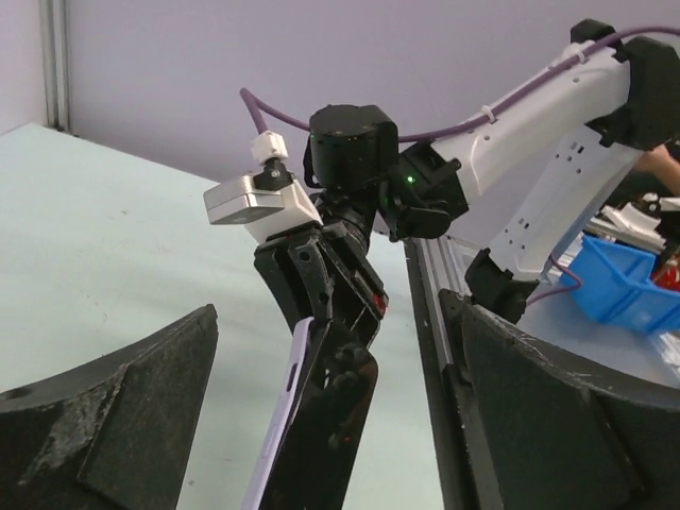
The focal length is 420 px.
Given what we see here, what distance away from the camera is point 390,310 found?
2.116 ft

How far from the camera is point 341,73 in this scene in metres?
0.733

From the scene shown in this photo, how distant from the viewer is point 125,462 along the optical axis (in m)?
0.087

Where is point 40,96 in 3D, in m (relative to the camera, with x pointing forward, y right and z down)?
(0.725, -0.535, -0.286)

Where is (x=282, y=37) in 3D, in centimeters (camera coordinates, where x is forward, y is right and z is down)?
(70.0, -10.5, -37.5)

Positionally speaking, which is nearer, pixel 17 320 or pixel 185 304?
pixel 17 320

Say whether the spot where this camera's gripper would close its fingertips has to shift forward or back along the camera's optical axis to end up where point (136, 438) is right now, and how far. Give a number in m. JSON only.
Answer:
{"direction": "back", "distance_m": 0.058}

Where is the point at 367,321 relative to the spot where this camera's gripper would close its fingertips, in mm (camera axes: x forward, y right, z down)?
(188, 21, 33)

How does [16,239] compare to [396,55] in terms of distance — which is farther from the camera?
[396,55]

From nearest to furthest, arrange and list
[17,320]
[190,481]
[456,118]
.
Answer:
[190,481] < [17,320] < [456,118]

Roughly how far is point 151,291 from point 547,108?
477mm

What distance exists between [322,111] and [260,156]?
9.6 cm

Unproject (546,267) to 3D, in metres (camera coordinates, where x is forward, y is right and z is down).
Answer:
(0.545, 0.268, 0.012)

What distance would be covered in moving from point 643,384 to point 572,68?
0.397 m

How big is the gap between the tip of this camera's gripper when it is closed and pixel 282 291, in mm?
171

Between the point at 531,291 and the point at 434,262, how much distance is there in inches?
10.43

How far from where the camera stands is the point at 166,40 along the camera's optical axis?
0.703m

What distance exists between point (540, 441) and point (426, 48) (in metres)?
0.743

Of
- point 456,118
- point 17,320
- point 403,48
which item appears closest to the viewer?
point 17,320

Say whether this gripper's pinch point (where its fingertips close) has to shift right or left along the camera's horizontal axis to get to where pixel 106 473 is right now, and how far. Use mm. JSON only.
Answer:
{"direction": "left", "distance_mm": 44}

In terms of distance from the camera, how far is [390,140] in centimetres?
34.7

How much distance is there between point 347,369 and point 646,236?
1.468 meters

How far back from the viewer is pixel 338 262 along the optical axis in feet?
1.016

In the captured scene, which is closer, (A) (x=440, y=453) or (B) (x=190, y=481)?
(B) (x=190, y=481)

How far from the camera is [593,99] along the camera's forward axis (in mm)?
381

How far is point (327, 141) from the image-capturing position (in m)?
0.330

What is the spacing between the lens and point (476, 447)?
485 millimetres
